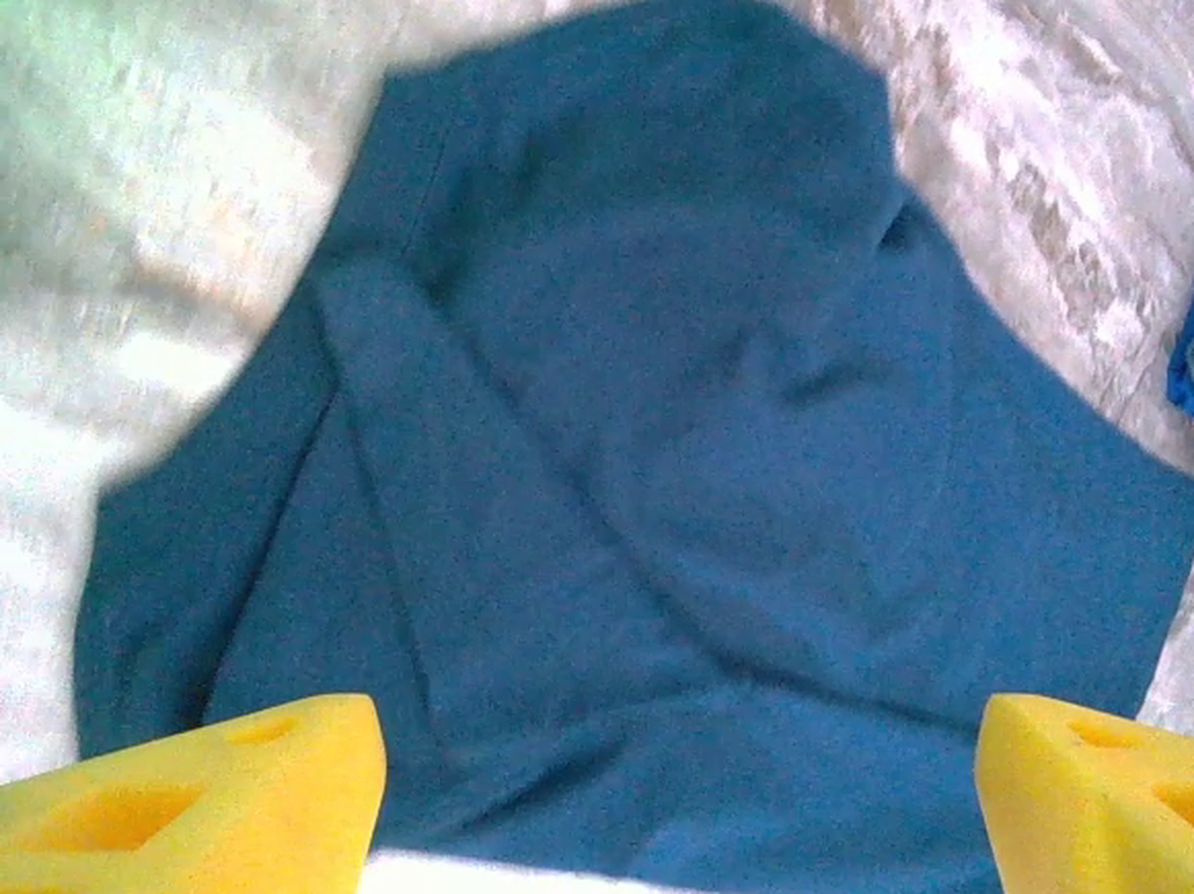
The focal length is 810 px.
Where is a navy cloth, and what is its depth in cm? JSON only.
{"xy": [638, 455], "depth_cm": 29.7}
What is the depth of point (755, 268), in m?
0.291
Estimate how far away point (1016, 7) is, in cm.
38.8
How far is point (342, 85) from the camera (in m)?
0.235
